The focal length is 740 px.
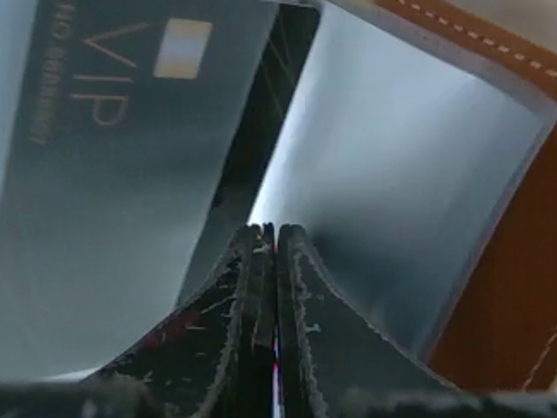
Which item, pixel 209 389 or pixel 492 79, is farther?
pixel 492 79

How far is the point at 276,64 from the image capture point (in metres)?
0.136

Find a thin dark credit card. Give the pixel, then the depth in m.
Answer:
(278, 113), 0.143 m

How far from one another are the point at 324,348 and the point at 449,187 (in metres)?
0.053

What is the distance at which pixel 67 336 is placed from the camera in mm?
149

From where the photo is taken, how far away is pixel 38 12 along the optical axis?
0.108 m

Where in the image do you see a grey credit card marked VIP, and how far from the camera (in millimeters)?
(115, 167), 132 millimeters

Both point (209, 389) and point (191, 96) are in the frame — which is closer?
point (209, 389)

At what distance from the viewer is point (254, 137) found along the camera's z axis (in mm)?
144

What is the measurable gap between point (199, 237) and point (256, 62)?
0.039 m

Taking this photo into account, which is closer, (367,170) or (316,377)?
(316,377)

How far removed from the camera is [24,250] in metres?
0.133

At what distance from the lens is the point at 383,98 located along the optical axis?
0.132m

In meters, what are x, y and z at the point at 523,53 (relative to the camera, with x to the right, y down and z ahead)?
(0.040, -0.026, 0.119)

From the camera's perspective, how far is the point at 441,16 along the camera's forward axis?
0.125m

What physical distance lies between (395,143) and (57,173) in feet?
0.194

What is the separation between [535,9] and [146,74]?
0.072 meters

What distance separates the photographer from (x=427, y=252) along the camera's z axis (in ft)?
0.439

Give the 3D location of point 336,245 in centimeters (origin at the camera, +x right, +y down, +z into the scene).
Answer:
(1.1, 0.7, 14.5)
